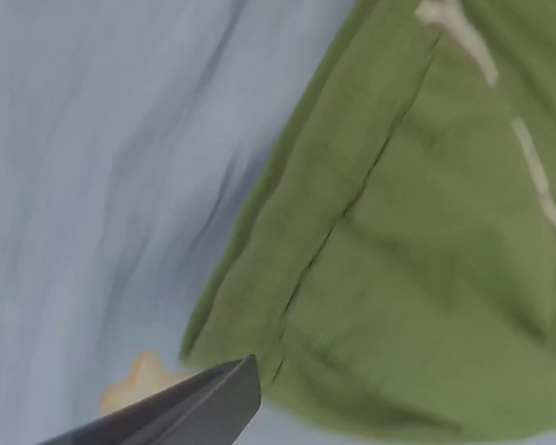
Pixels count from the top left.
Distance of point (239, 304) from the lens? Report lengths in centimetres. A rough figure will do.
13 centimetres
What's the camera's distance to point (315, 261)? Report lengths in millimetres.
137 millimetres
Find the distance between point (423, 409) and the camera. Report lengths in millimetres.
153 millimetres
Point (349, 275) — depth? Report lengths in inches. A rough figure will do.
6 inches
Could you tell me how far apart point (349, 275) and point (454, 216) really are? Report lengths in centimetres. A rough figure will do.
5 centimetres
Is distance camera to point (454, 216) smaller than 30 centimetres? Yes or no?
yes
